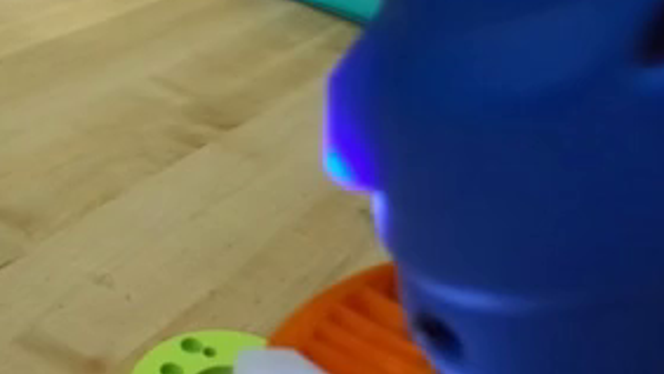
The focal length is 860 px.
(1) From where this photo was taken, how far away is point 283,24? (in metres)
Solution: ~0.741 m
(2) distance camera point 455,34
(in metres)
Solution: ~0.072 m
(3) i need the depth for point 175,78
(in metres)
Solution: ~0.616 m
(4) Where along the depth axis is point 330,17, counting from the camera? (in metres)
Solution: ~0.772 m
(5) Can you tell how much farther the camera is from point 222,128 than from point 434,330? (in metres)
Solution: ~0.477 m
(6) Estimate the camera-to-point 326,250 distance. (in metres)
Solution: ~0.477 m
